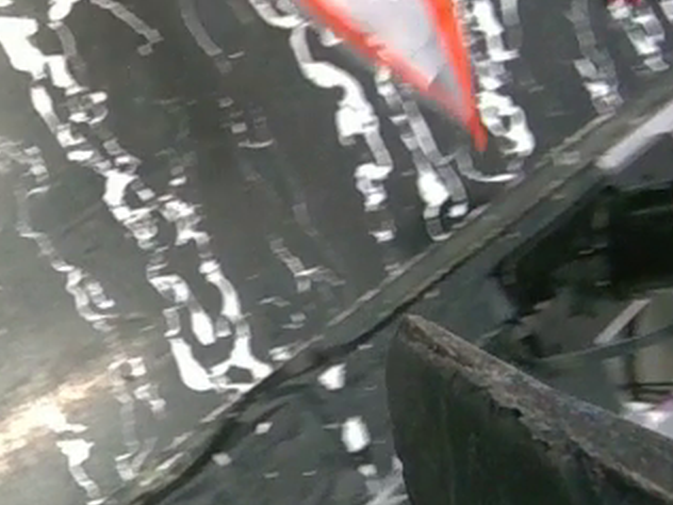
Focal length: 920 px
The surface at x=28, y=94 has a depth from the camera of 0.363 m.
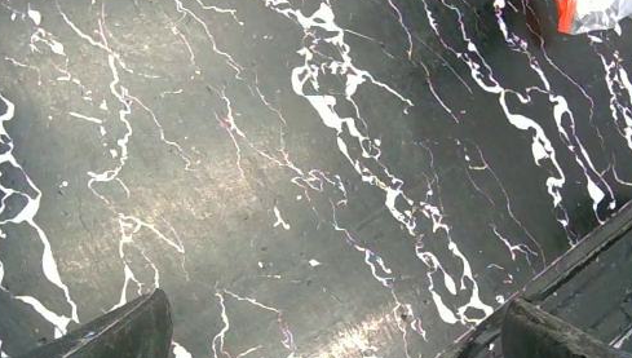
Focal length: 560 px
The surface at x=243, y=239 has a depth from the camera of 0.340 m.
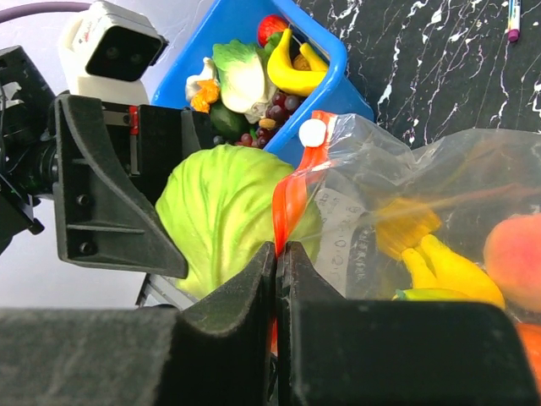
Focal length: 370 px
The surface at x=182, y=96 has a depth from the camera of 0.700 m.
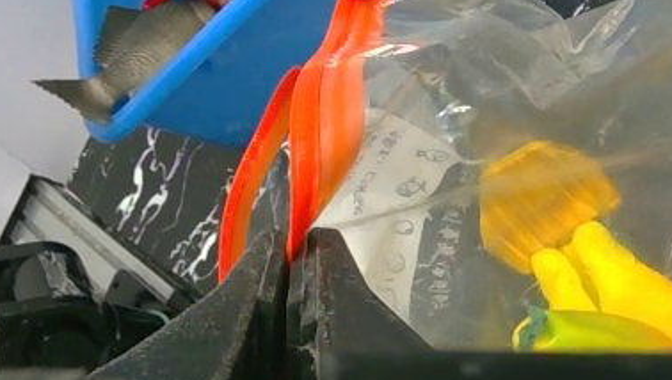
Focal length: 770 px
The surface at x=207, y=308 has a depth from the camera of 0.103 m.
